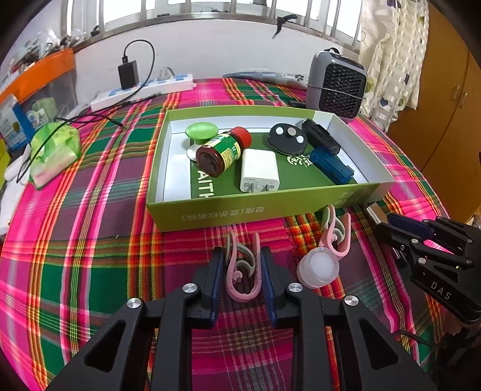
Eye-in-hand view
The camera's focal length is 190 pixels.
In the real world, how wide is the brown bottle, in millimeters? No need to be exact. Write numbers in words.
Thirty-one millimetres

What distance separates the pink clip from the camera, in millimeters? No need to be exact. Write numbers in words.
One hundred twenty-four millimetres

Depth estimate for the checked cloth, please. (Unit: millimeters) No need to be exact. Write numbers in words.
One hundred five millimetres

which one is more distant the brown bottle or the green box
The brown bottle

